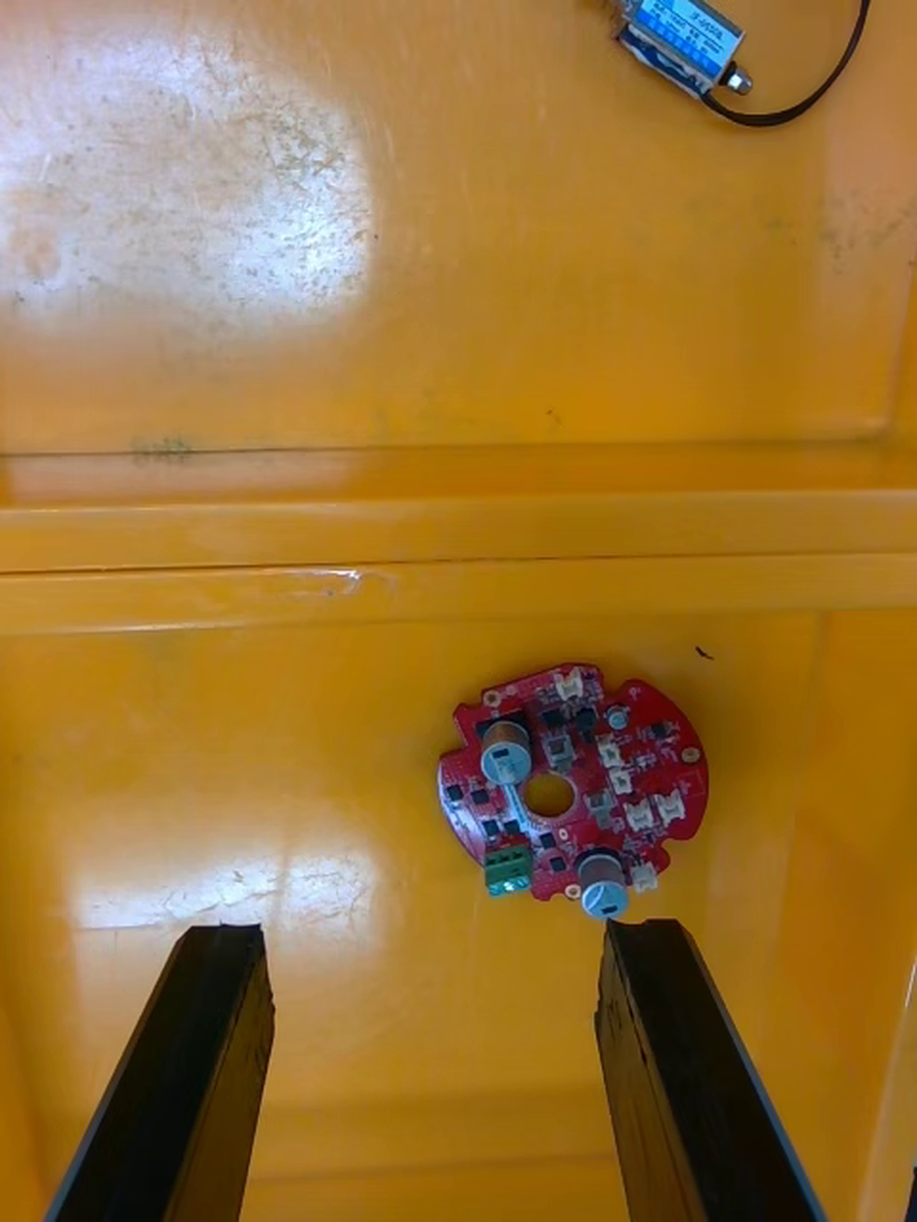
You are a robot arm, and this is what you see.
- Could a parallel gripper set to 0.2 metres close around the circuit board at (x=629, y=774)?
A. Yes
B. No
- A
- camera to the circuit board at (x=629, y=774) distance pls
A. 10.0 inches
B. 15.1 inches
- A
